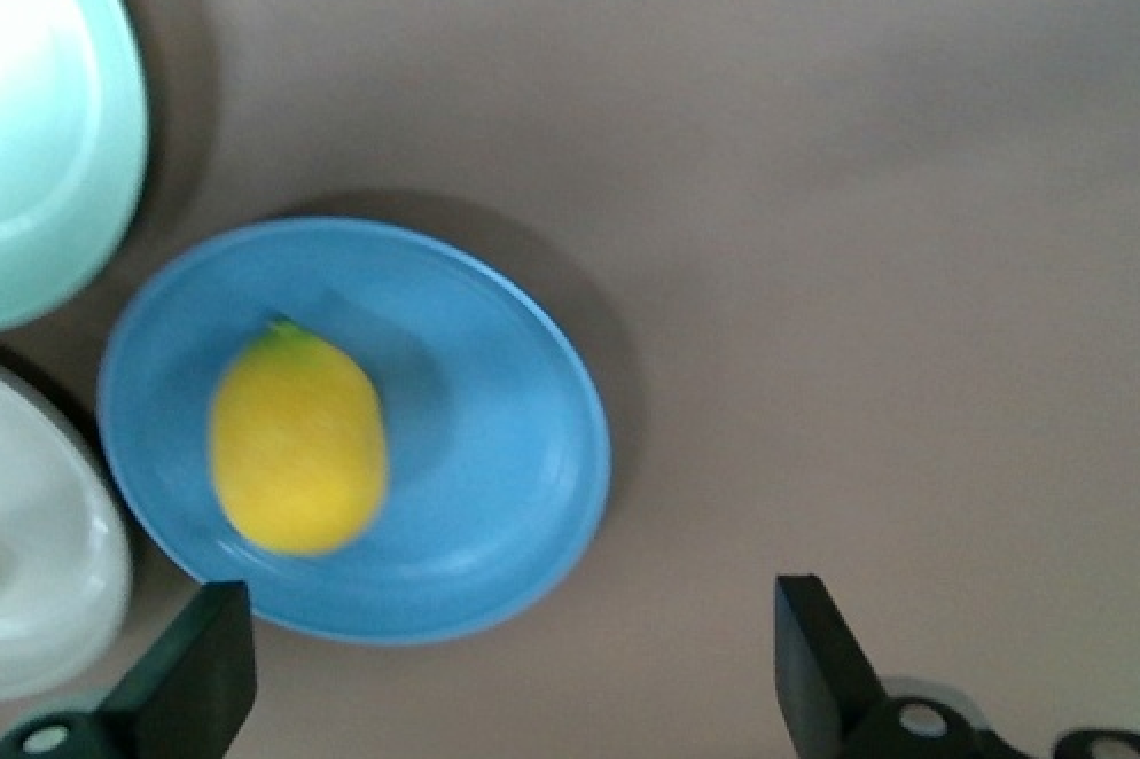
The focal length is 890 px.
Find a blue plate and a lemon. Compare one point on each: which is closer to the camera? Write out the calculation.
Blue plate: at (494, 418), depth ≈ 35.1 cm
Lemon: at (297, 436), depth ≈ 30.0 cm
Depths: 30.0 < 35.1
Closer: lemon
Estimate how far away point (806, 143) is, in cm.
31.2
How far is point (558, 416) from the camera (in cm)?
34.3
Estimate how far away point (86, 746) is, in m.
0.10
